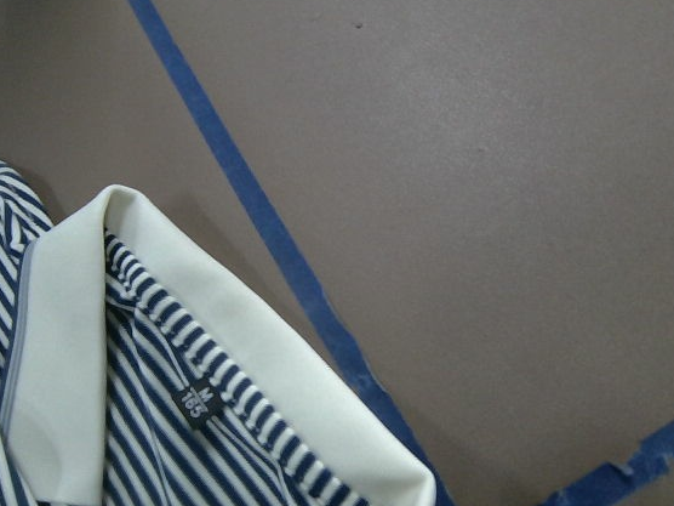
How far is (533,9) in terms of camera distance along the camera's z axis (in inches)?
8.40

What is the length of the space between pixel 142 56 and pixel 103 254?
0.339 feet

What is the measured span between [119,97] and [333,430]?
0.596ft

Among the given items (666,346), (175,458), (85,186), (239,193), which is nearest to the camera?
(666,346)

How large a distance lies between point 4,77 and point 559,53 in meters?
0.263

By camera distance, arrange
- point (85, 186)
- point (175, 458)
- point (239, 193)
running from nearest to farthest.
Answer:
point (175, 458) → point (239, 193) → point (85, 186)

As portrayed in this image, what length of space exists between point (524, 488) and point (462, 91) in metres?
0.138

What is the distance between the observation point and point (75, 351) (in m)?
0.207

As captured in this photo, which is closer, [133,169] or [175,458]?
[175,458]

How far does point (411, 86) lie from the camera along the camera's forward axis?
217 millimetres

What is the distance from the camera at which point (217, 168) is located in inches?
9.07

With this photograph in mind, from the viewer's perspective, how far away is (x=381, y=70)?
0.732 feet

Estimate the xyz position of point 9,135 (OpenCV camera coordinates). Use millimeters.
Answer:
(-157, -56, 271)

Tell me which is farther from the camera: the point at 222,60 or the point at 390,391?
the point at 222,60

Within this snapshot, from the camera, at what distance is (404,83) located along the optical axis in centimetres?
21.8

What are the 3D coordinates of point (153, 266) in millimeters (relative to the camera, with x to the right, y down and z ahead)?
(-68, 5, 210)

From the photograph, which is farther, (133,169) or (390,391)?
(133,169)

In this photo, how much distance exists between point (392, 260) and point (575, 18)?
113 millimetres

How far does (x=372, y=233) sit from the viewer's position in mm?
201

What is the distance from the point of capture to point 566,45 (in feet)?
0.670

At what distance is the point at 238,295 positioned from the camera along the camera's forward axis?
0.650 ft

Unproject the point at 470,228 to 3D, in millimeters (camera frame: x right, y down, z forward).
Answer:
(46, -8, 191)

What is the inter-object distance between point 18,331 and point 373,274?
0.139 meters
